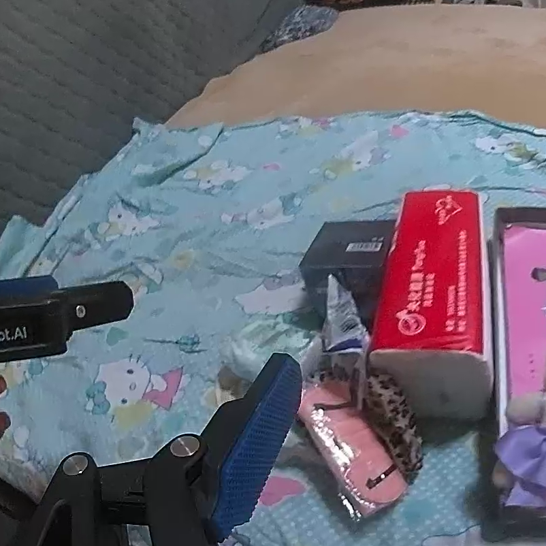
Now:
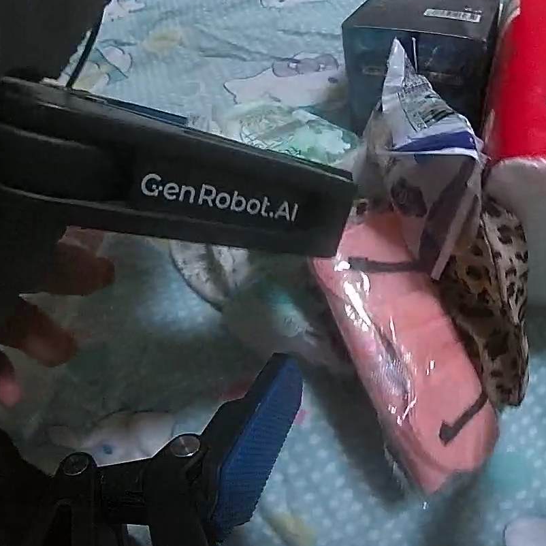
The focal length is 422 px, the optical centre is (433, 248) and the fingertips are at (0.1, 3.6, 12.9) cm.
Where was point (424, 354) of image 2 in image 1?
[355, 446]
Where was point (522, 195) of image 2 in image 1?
[387, 365]
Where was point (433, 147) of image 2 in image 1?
[343, 348]
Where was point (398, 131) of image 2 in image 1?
[332, 337]
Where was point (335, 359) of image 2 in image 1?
[316, 456]
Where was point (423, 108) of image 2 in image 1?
[344, 322]
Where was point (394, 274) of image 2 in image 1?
[339, 410]
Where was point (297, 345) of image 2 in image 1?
[295, 451]
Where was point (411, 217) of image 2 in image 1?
[343, 381]
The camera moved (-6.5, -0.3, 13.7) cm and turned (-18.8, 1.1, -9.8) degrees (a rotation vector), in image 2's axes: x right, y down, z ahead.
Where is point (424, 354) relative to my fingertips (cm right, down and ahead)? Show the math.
In image 1: (355, 446)
Lens distortion: too large to triangulate
Estimated depth ~ 13.2 cm
Right of the camera = (x - centre x) * depth / focal length = (424 - 433) * 13.2 / 422 = -0.3 cm
Down from the camera = (y - centre y) * depth / focal length = (354 - 248) * 13.2 / 422 = 3.3 cm
Offset = (right, down, depth) - fingertips = (-0.3, 3.3, 13.2) - (0.1, 3.6, 12.9) = (-0.4, -0.3, 0.3) cm
Between the fingers? yes
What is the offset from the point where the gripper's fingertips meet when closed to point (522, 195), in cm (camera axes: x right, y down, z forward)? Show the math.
In image 1: (387, 365)
Lens distortion: small
With the camera's turn undone = (387, 365) rotated by (18.8, -1.1, 9.8) degrees = (373, 215)
Disparity in x = 373 - 522 = -149 px
Pixels from centre = 373 - 433 = -60 px
Depth = (focal length * move right - pixels from centre * move ahead) / disparity = (422 * (-6.5) - (-60) * 13.7) / (-149) = (-2743 - (-822)) / (-149) = -1921 / (-149) = 12.9 cm
Right of the camera = (x - centre x) * depth / focal length = (522 - 433) * 12.9 / 422 = 2.7 cm
Down from the camera = (y - centre y) * depth / focal length = (195 - 248) * 12.9 / 422 = -1.6 cm
Offset = (right, down, depth) - fingertips = (2.7, -1.6, 12.9) - (0.1, 3.6, 12.9) = (2.6, -5.2, 0.0) cm
Between the fingers? no
